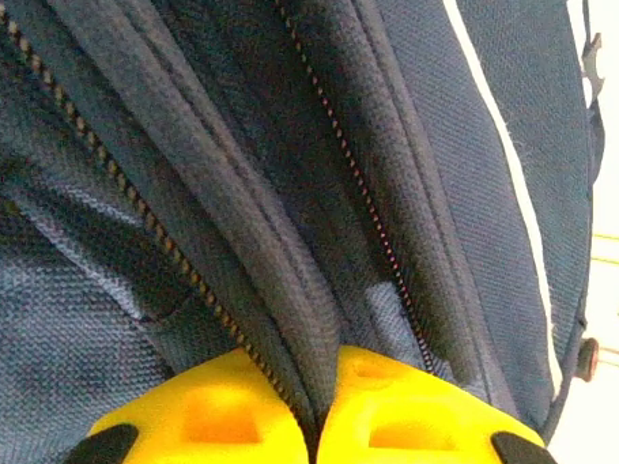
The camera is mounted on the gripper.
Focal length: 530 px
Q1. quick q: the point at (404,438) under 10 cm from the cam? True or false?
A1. True.

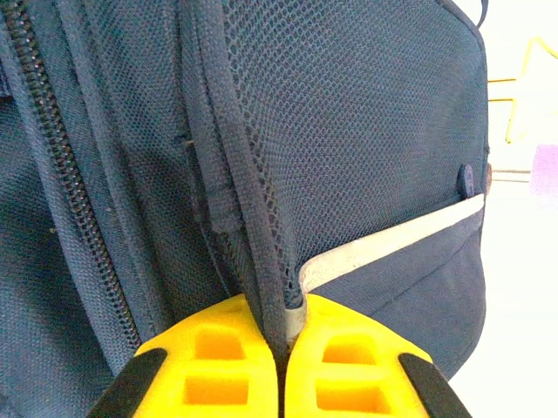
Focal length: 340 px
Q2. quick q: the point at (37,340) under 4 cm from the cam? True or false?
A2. False.

